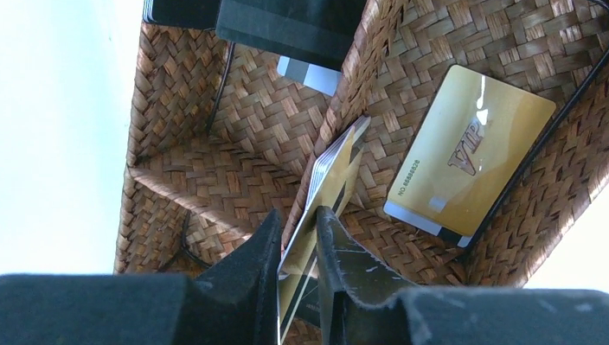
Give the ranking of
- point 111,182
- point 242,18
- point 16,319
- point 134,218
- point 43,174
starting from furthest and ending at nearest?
point 111,182, point 43,174, point 134,218, point 242,18, point 16,319

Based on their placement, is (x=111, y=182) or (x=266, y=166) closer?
(x=266, y=166)

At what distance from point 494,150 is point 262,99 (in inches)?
5.62

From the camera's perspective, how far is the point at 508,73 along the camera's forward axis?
0.623ft

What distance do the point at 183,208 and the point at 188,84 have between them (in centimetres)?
11.6

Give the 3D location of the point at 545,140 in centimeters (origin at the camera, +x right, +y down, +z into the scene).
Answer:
(12.5, -1.7, 19.3)

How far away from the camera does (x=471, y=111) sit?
0.20 metres

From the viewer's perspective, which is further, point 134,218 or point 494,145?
point 134,218

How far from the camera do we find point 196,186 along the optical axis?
0.21 meters

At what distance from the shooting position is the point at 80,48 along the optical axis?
0.29 metres

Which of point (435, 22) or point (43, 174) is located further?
point (43, 174)

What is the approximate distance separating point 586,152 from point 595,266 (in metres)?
0.10

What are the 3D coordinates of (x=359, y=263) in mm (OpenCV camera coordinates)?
(13, 22, 91)

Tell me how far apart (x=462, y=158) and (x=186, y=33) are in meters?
0.17

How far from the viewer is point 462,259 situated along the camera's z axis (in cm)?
23.0

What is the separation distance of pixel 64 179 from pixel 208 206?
0.564 ft

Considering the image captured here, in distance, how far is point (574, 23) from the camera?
17.3 centimetres

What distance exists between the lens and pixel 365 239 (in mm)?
222

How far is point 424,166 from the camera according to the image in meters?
0.22

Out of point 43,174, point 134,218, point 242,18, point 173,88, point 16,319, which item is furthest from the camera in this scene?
point 43,174

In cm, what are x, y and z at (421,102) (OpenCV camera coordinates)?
(6.6, -3.9, 21.0)

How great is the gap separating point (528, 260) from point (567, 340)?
0.14 metres

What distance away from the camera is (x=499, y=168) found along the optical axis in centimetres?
20.5
